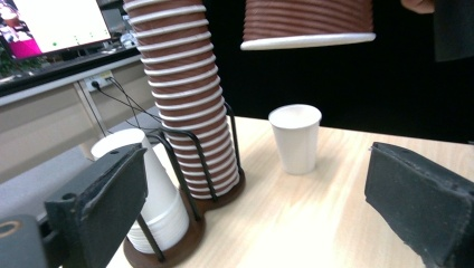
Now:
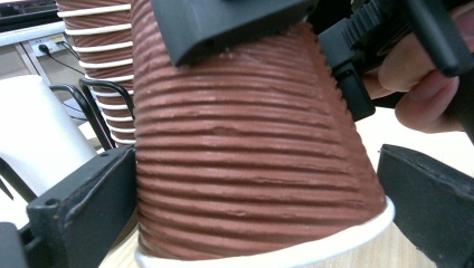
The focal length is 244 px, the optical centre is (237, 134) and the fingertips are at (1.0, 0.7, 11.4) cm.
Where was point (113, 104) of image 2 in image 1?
[184, 145]
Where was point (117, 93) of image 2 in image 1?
[189, 137]
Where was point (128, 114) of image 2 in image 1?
[194, 152]
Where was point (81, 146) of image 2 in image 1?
[162, 187]
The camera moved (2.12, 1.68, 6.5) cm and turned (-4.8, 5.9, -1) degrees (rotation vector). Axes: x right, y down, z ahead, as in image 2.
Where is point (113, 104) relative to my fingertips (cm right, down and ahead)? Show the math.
In image 1: (184, 145)
Lens distortion: small
Without the rotation = (184, 145) rotated by (4.8, -5.9, 1) degrees = (157, 123)
Parallax in x = 157 − 113 = 44 px
Pixels from centre = 157 − 237 = -80 px
Depth = (focal length × move right − pixels from centre × move ahead) ÷ parallax = (244 × 2.12 − (-80) × 6.5) ÷ 44 = (517.28 − (-520)) ÷ 44 = 1037.28 ÷ 44 = 23.6 cm
Right of the camera = (x − centre x) × depth ÷ focal length = (113 − 237) × 23.6 ÷ 244 = -12.0 cm
Down from the camera = (y − centre y) × depth ÷ focal length = (104 − 134) × 23.6 ÷ 244 = -2.9 cm
Offset = (right, down, depth) − fingertips = (-12.0, -2.9, 23.6) − (1.0, 0.7, 11.4) = (-13.0, -3.6, 12.2) cm
If I closed now, would that point be between the fingertips? no
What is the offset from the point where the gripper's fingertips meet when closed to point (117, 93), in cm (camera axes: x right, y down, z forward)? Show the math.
In image 1: (189, 137)
Lens distortion: small
Without the rotation = (189, 137) rotated by (4.8, -5.9, 1) degrees = (162, 115)
Parallax in x = 162 − 117 = 45 px
Pixels from centre = 162 − 237 = -75 px
Depth = (focal length × move right − pixels from centre × move ahead) ÷ parallax = (244 × 2.12 − (-75) × 6.5) ÷ 45 = (517.28 − (-487.5)) ÷ 45 = 1004.78 ÷ 45 = 22.3 cm
Right of the camera = (x − centre x) × depth ÷ focal length = (117 − 237) × 22.3 ÷ 244 = -11.0 cm
Down from the camera = (y − centre y) × depth ÷ focal length = (93 − 134) × 22.3 ÷ 244 = -3.7 cm
Offset = (right, down, depth) − fingertips = (-11.0, -3.7, 22.3) − (1.0, 0.7, 11.4) = (-12.0, -4.4, 10.9) cm
If I closed now, would that point be between the fingertips? no
